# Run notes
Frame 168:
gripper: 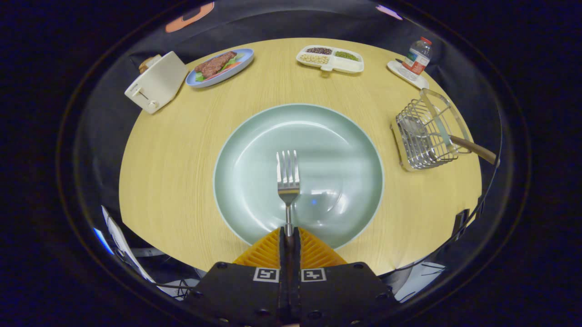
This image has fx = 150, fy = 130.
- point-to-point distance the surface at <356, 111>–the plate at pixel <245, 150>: 18.4 centimeters
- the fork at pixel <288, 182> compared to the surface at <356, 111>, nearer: the fork at pixel <288, 182>
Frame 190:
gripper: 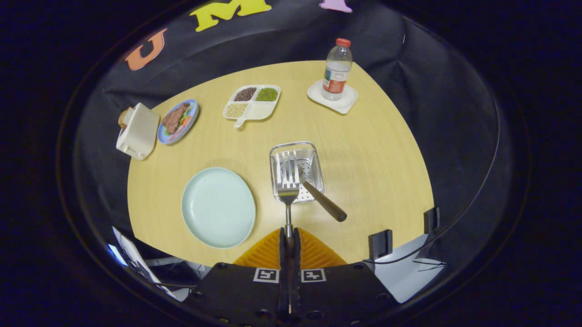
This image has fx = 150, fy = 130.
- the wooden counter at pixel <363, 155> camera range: 31.5 centimeters
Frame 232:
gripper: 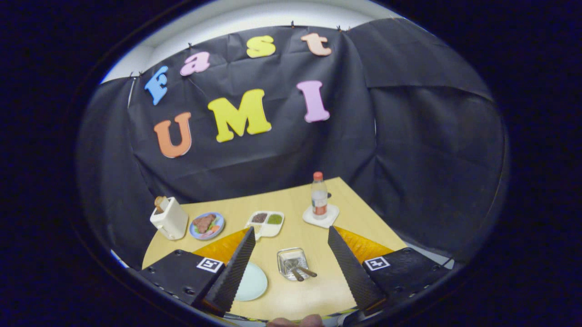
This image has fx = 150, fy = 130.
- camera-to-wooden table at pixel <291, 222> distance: 57.1 centimeters
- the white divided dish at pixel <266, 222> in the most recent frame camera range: 56.8 centimeters
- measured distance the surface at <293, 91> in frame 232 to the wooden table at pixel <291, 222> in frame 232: 83.8 centimeters
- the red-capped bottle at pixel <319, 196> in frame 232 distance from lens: 50.5 centimeters
